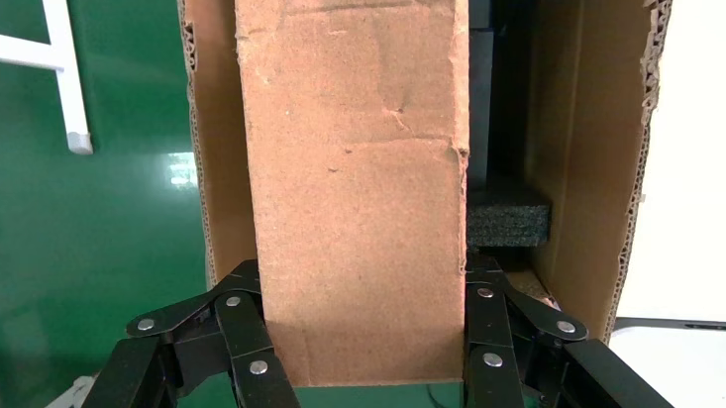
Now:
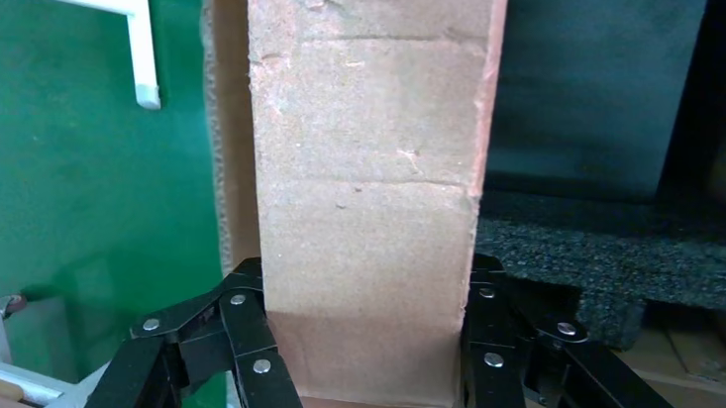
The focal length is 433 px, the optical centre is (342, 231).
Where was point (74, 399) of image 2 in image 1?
out of view
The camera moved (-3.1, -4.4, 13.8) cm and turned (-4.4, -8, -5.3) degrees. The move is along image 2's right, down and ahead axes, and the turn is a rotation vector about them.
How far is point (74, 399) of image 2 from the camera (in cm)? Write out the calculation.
Same point in image 1: out of view, so can't triangulate
Depth by eye ~ 104.3 cm
